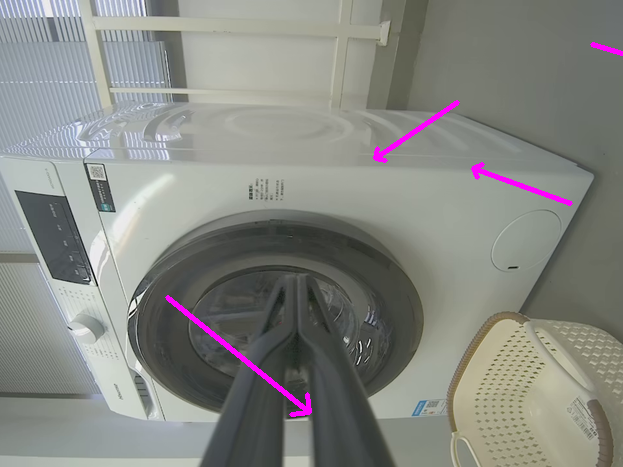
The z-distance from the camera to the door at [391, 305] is 45.4 cm.
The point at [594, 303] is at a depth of 44.2 cm.
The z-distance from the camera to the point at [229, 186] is 37.8 cm.
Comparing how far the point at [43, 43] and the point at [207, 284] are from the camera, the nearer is the point at [207, 284].
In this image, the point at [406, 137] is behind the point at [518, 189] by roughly 9.9 cm.
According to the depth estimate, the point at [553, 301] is 50.5 cm from the camera.
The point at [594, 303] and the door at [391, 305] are 26.9 cm apart.
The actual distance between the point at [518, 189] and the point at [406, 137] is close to 17.7 cm.
